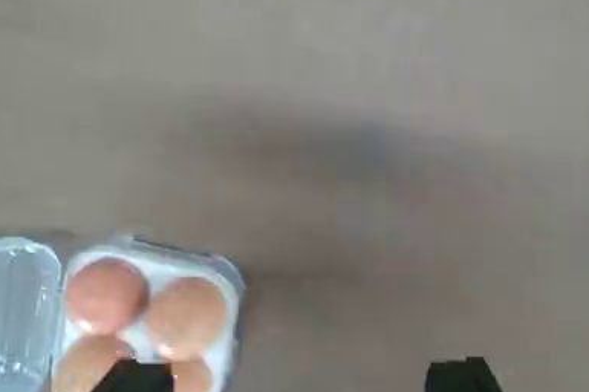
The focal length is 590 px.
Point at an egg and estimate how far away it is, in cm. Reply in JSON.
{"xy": [107, 293], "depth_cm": 32.1}
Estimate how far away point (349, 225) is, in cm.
36.8
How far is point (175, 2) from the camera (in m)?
0.345
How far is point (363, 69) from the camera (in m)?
0.351
